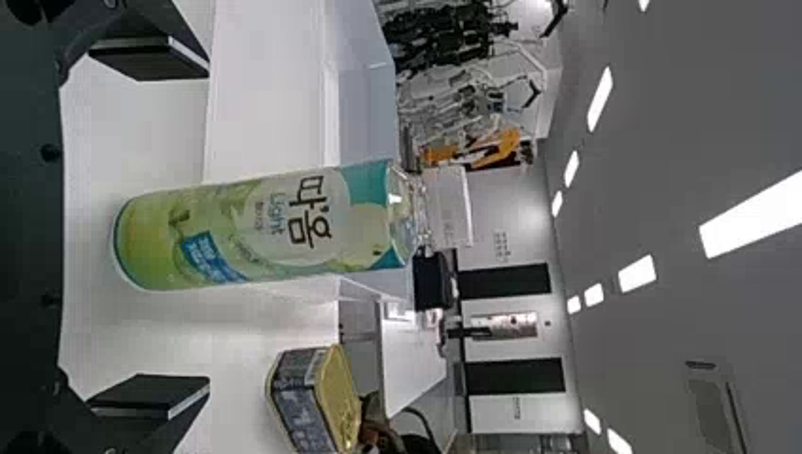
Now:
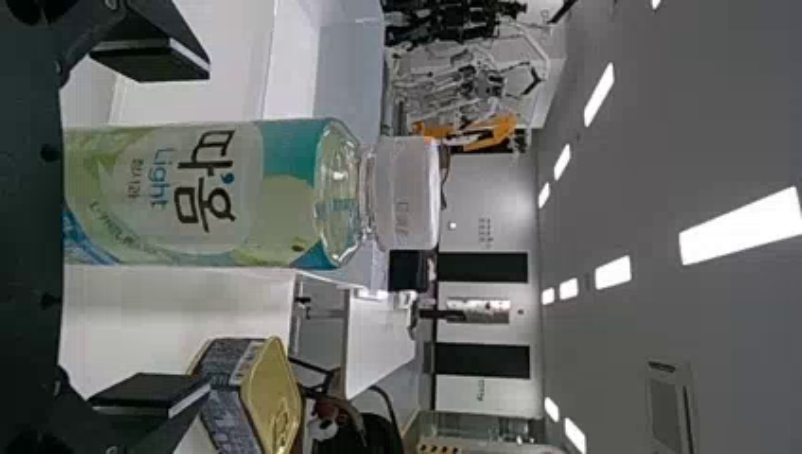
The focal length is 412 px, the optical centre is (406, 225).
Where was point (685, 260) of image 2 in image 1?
[709, 253]
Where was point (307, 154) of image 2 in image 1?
[379, 186]
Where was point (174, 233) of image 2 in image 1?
[289, 252]
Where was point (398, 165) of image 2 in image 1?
[442, 187]
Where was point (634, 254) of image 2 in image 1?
[655, 253]
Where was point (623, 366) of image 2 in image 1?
[659, 368]
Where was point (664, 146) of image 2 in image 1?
[671, 142]
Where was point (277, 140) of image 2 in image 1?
[356, 179]
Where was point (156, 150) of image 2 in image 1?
[271, 195]
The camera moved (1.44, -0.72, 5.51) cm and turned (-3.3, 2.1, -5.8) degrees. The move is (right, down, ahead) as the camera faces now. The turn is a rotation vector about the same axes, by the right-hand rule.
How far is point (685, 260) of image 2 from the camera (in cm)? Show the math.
In image 1: (709, 253)
Lens distortion: small
Without the rotation = (709, 253) rotated by (3.3, -2.1, 5.8) degrees = (682, 258)
Disparity in x = 682 − 685 = -3 px, too small to triangulate
Estimated depth ≈ 316.2 cm
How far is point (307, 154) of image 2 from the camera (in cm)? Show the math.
In image 1: (379, 186)
Lens distortion: small
Without the rotation = (379, 186) rotated by (3.3, -2.1, 5.8) degrees = (369, 158)
Disparity in x = 369 − 307 = 62 px
Pixels from centre = 369 − 406 = -37 px
Depth = (focal length × move right − pixels from centre × move ahead) ÷ disparity = (412 × 1.44 − (-37) × 5.51) ÷ 62 = (593.28 − (-203.87)) ÷ 62 = 797.15 ÷ 62 = 12.9 cm
